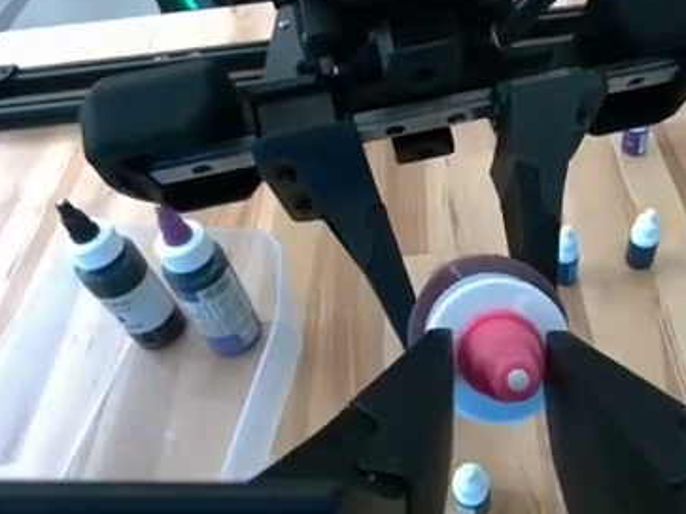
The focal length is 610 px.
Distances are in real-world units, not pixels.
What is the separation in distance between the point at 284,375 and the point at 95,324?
15.2 cm

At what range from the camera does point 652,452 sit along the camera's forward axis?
0.06 metres

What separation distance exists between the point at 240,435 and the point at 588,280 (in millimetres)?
247

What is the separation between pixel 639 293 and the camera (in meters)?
0.39

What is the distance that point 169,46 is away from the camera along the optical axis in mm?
695

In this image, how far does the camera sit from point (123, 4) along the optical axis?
9.014 feet

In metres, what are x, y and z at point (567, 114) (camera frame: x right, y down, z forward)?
(0.066, -0.042, 0.171)

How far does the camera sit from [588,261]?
41.2 centimetres

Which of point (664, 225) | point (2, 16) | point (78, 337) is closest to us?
point (664, 225)

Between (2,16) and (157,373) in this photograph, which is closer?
(157,373)

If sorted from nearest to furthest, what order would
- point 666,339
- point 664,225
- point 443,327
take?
point 443,327
point 666,339
point 664,225

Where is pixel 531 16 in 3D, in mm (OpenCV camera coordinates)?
(170, -218, 532)

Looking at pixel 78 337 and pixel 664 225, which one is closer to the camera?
pixel 664 225

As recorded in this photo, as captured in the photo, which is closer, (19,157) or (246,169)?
(246,169)

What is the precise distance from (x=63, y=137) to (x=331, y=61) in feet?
1.70

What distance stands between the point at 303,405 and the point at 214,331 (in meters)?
0.07

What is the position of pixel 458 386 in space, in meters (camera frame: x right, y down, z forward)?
(0.021, 0.023, 0.108)

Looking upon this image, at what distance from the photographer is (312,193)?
0.18m

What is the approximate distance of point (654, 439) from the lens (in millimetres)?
63

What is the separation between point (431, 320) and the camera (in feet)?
0.37

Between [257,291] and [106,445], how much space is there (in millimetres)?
134

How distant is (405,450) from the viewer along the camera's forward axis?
6.4 centimetres

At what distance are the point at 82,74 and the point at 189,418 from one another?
0.42m
